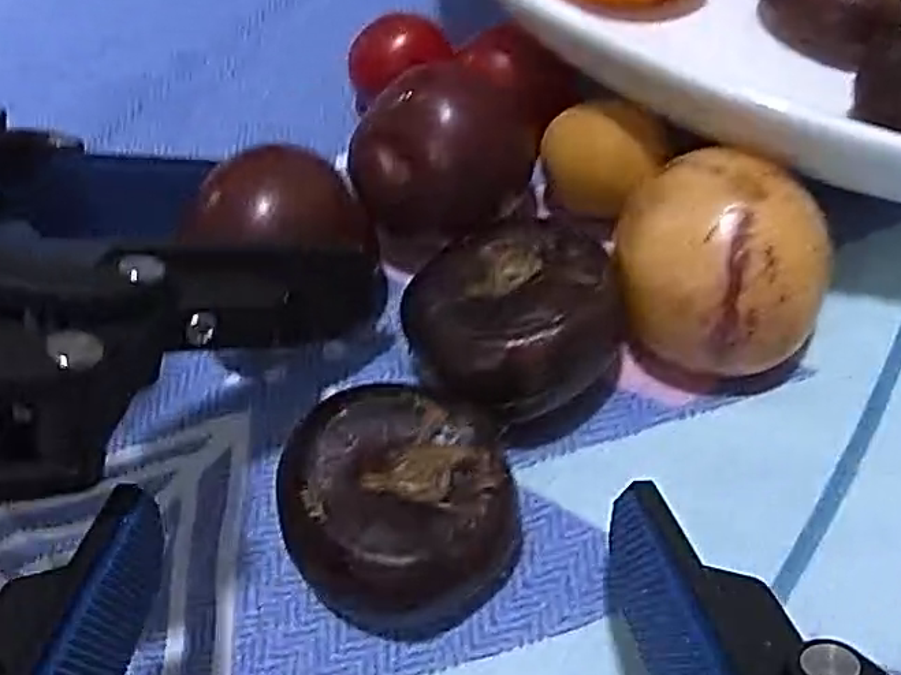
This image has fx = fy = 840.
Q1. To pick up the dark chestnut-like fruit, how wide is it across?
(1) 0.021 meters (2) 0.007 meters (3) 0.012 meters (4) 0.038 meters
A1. (4) 0.038 meters

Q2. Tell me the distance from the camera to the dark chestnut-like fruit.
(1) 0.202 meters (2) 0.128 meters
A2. (2) 0.128 meters

